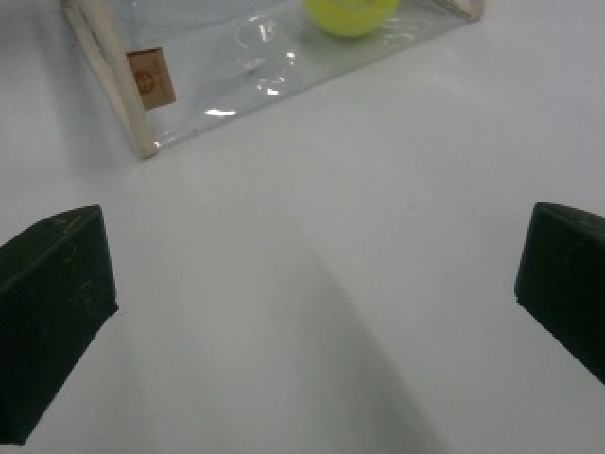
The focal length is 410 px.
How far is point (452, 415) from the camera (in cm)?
14.7
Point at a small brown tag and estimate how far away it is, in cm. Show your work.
Pixel: (148, 61)
Edges: (144, 51), (159, 104)
Size in the image = sqrt((159 - 144)**2 + (104 - 51)**2) = 55 px
Actual size ~ 2.8 cm
Depth = focal length * actual size / size in the image = 410 * 2.8 / 55 = 20.9 cm
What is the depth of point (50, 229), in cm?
7.8
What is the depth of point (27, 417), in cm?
6.4
